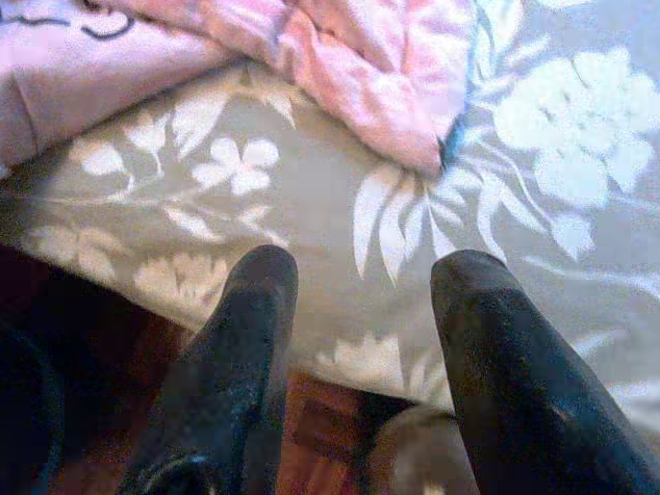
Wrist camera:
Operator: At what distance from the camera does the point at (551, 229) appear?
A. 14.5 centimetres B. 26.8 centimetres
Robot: B
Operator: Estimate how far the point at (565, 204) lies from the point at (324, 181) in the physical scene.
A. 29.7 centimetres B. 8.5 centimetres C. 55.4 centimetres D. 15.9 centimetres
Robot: D
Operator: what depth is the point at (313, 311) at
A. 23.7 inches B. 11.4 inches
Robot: B
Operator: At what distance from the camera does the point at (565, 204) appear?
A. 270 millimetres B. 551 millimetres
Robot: A
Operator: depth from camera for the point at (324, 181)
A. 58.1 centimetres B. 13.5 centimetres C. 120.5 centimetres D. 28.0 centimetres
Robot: D
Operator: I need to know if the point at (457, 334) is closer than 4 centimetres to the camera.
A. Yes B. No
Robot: B
